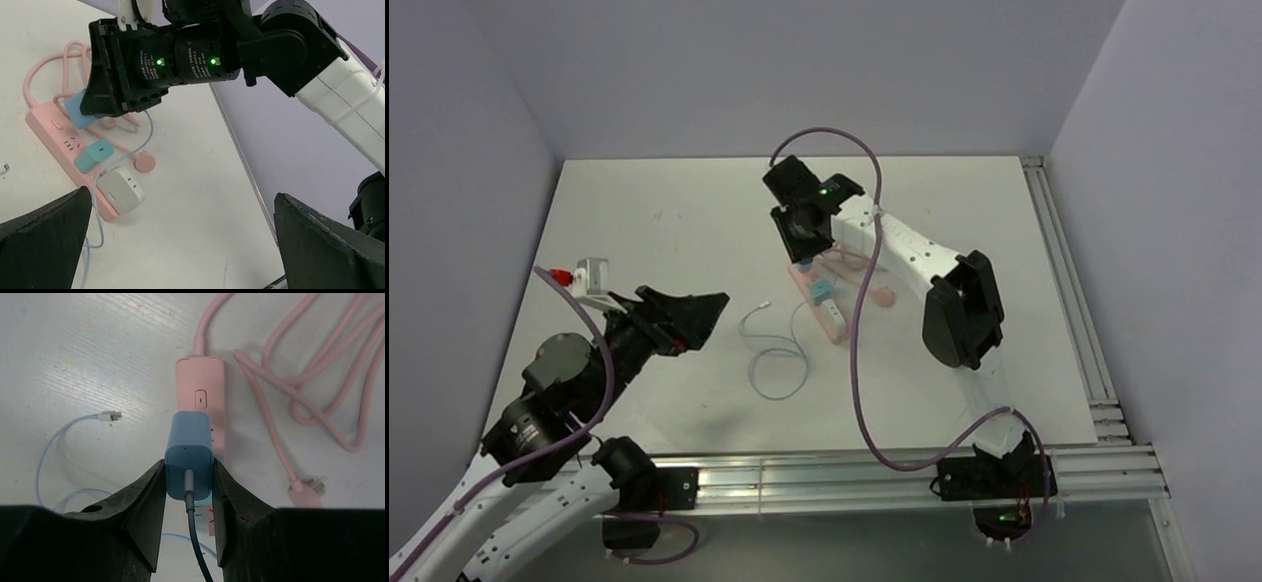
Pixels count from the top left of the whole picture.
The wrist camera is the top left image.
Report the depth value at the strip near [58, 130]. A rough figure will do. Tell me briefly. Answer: Estimated at 0.47 m.
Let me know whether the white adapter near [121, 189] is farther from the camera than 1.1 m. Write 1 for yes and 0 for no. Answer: 0
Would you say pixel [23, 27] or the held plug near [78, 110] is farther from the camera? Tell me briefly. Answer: pixel [23, 27]
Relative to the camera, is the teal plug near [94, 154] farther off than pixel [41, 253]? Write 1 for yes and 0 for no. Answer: 1
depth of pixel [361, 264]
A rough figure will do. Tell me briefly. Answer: 0.07 m from the camera.
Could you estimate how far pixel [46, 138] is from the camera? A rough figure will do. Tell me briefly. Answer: Somewhere near 0.47 m.
